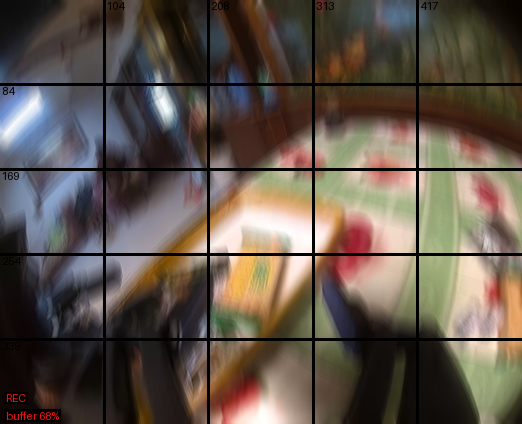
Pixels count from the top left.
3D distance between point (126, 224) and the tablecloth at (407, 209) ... 10.5 ft
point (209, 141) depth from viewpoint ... 6.4 ft
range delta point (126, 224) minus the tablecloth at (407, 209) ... 7.4 ft
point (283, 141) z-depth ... 4.7 ft
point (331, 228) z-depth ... 0.7 ft
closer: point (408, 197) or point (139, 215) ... point (408, 197)
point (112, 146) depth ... 11.0 ft
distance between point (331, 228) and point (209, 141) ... 6.7 ft
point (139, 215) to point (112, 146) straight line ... 8.1 ft
